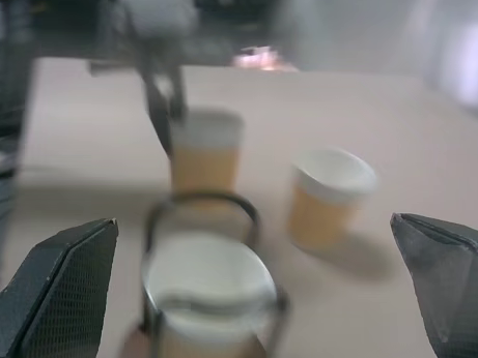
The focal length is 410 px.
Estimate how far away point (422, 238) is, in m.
0.088
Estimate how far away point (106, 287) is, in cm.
9.3
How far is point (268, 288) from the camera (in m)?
0.208
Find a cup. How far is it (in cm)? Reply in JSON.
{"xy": [333, 178], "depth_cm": 38.7}
